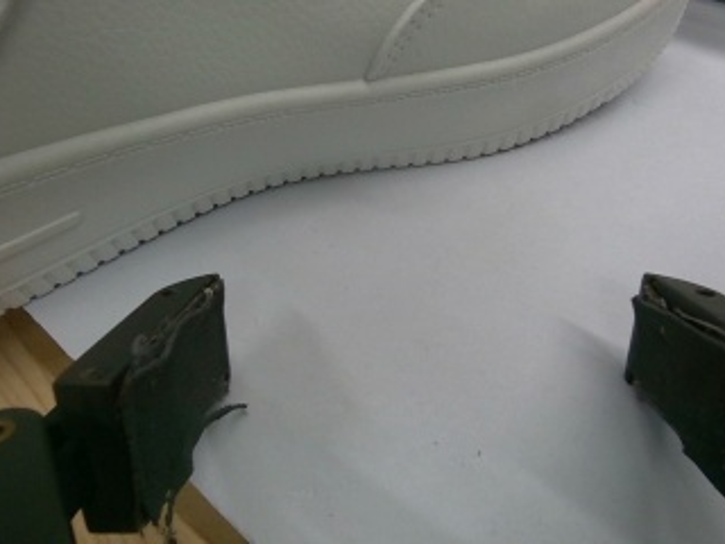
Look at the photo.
If I'm looking through this camera, how far away is the surface at [397, 218]? Reply in plain English. -> The camera sees the surface at [397, 218] at a depth of 0.130 metres.
How far off is the surface at [48, 198] from the surface at [37, 187]? Reply in plain English. -> A string stretched from the surface at [37, 187] to the surface at [48, 198] would measure 0.004 metres.
Which is nearer to the camera, would you say: the surface at [316, 454] or the surface at [619, 28]? Reply in plain English. -> In this photo, of the surface at [316, 454] and the surface at [619, 28], the one closer to the camera is the surface at [316, 454].
Not the pixel distance, the real one: how far is the surface at [393, 463] from the surface at [619, 28]? Reply in plain English. -> The 3D distance between the surface at [393, 463] and the surface at [619, 28] comes to 0.124 metres.
How far does the camera sit from the surface at [393, 463]? Reply in plain English. -> The z-distance from the camera to the surface at [393, 463] is 0.092 metres.
